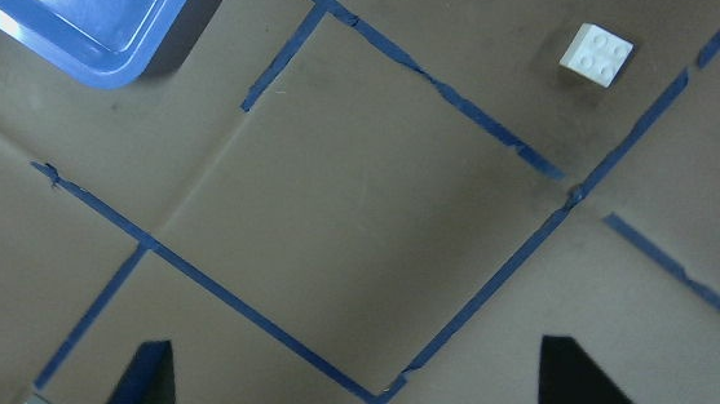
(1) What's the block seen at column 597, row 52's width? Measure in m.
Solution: 0.035
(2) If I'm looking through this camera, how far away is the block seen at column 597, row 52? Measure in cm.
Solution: 40.5
